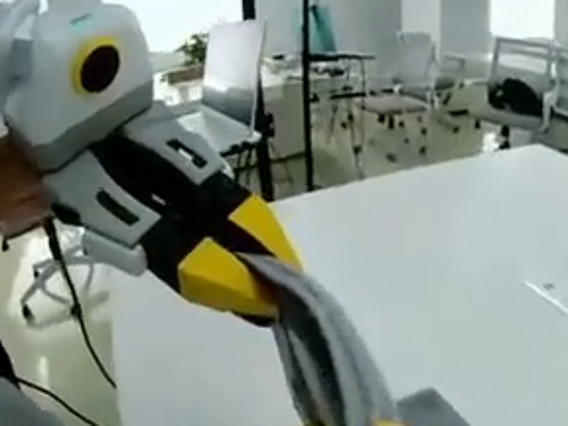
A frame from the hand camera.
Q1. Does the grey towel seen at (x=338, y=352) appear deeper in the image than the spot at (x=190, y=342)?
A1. No.

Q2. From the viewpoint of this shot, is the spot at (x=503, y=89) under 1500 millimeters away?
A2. No.

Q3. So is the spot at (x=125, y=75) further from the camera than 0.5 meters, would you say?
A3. No.

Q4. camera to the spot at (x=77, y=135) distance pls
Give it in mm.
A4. Somewhere near 178 millimeters.

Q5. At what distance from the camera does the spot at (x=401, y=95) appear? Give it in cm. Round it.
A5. Roughly 331 centimeters.

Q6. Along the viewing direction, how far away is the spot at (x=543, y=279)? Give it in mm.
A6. Around 534 millimeters.

